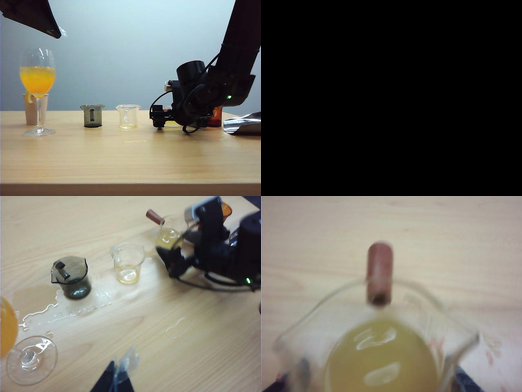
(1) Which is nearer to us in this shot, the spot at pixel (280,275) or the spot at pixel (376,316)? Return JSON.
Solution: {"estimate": "spot at pixel (376,316)"}
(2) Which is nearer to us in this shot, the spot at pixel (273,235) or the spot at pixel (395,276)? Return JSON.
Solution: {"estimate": "spot at pixel (395,276)"}
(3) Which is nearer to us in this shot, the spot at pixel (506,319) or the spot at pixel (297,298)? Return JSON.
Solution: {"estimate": "spot at pixel (506,319)"}
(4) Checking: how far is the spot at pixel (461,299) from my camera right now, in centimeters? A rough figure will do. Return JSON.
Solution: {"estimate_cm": 15}
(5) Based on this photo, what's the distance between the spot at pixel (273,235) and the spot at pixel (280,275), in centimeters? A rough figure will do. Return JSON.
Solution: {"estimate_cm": 9}
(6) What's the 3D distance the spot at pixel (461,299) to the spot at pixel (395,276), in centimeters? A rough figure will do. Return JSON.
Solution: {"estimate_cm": 6}
